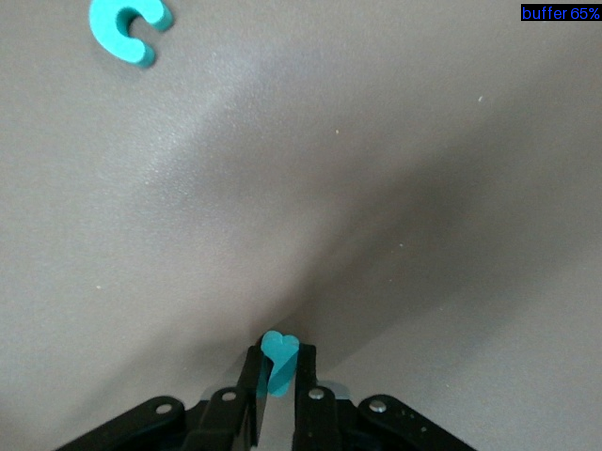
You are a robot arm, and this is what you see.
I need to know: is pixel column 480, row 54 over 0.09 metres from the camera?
yes
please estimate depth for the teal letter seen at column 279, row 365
Close to 0.152 metres.
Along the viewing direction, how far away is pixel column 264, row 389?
About 0.151 metres.
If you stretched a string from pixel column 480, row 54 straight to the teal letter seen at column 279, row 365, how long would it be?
Approximately 0.146 metres.
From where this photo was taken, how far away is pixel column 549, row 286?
Maybe 0.159 metres.
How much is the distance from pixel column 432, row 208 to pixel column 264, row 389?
Around 0.102 metres.
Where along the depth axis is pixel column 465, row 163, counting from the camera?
Pixel column 465, row 163 sits about 0.146 metres away.
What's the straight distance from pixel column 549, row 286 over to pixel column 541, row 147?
About 0.061 metres apart.
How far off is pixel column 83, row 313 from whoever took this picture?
The camera is 0.149 metres from pixel column 83, row 313.
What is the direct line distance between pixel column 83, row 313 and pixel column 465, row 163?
About 0.167 metres, straight-line.
